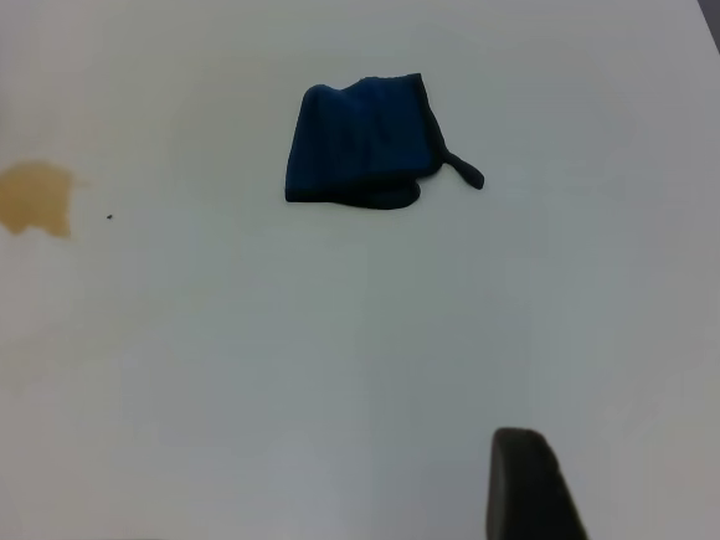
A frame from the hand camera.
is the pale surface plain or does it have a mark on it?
it's mostly plain, but there's a yellowish-brown patch on the left side.
From the camera's point of view, is point column 463, row 251 more than 300 millimetres away?
yes
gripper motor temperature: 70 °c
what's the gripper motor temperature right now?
the gripper motor is at 70 °c.
Depth estimate for the rag near column 360, row 143, please. Measure in millimeters. Roughly is fine. Just the number.
603
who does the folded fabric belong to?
i can't tell who owns it from a photo.
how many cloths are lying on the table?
there's just one cloth on the table.
